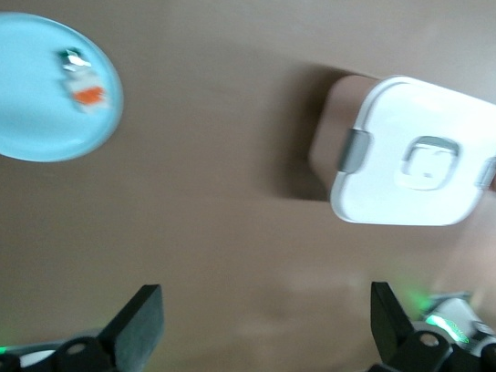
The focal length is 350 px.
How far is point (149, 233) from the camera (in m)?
0.592
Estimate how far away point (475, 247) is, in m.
1.045
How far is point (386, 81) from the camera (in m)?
0.487
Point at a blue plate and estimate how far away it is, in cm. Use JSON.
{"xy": [42, 126], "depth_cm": 46.3}
